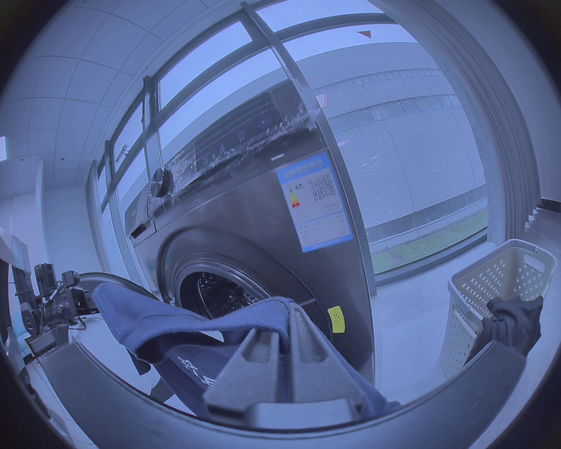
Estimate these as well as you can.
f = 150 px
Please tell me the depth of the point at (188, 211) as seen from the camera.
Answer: 0.241m
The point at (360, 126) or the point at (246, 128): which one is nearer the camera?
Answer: The point at (246, 128)
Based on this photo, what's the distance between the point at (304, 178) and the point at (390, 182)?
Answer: 0.870m
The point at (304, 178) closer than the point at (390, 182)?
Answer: Yes
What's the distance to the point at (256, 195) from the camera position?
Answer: 0.200m
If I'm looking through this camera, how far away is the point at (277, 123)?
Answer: 0.166m
